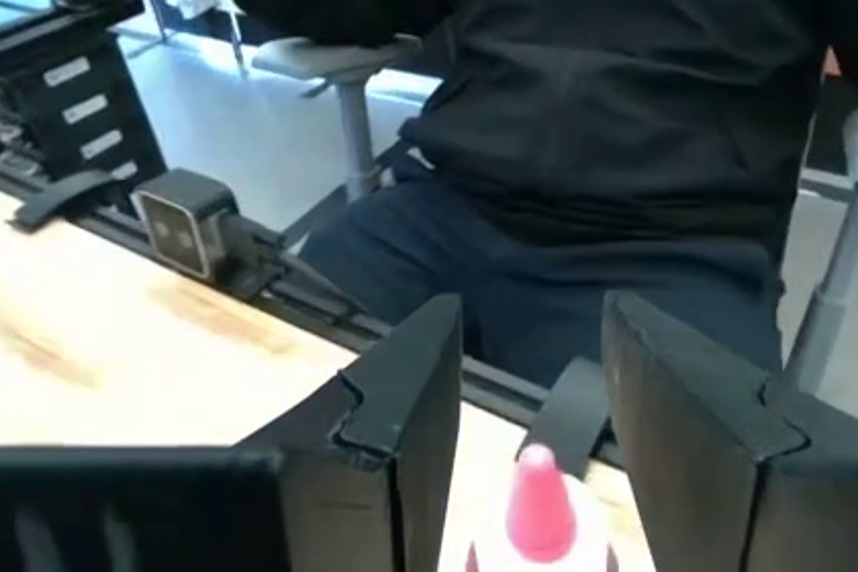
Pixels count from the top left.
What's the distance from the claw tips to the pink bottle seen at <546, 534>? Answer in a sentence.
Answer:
The straight-line distance between the gripper tips and the pink bottle seen at <546, 534> is 46 millimeters.
